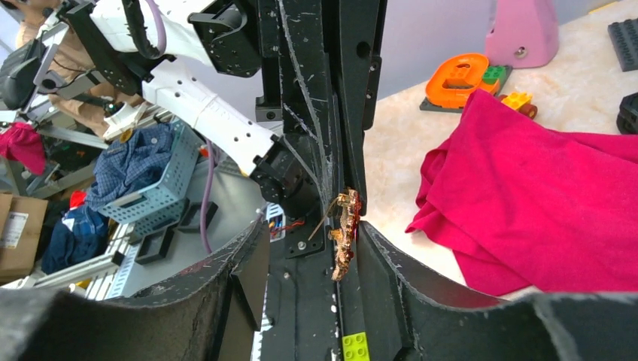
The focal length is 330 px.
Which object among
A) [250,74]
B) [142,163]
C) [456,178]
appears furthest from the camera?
[142,163]

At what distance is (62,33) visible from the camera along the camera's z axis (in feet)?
1.921

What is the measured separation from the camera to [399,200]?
522 millimetres

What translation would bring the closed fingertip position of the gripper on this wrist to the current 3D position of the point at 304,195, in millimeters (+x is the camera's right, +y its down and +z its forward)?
(-21, 0, 394)

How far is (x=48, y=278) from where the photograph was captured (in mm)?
778

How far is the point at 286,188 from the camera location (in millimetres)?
496

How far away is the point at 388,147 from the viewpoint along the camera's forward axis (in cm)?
61.2

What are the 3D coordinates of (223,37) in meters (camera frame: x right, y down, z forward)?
(-0.083, -0.126, 0.281)

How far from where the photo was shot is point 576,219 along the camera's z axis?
0.360 m

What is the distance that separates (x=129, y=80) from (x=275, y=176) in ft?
0.772

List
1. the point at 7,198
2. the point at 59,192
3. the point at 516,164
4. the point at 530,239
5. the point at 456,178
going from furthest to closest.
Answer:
the point at 59,192, the point at 7,198, the point at 456,178, the point at 516,164, the point at 530,239

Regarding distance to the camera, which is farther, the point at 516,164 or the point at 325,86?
the point at 516,164

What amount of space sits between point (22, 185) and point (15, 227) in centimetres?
261.3

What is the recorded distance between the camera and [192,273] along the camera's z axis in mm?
88

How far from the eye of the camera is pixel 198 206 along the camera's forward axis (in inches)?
28.18

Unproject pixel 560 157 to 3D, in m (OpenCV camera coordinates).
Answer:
(0.305, -0.032, 0.408)

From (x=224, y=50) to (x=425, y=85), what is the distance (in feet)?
1.658

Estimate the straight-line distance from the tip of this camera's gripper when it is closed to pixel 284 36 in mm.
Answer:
99

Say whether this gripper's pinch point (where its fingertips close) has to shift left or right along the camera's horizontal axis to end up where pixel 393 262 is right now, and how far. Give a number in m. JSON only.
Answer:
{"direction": "right", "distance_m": 0.026}

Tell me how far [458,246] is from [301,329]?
23.8cm

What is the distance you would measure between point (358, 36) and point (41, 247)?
1.455 m

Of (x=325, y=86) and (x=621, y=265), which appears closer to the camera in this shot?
(x=325, y=86)

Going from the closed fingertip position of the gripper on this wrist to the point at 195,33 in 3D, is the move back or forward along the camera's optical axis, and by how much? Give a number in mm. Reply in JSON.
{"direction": "forward", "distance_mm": 156}

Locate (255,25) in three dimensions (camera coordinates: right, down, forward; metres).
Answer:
(-0.053, -0.130, 0.267)

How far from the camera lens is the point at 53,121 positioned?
2585mm

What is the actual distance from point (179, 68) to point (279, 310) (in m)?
0.379
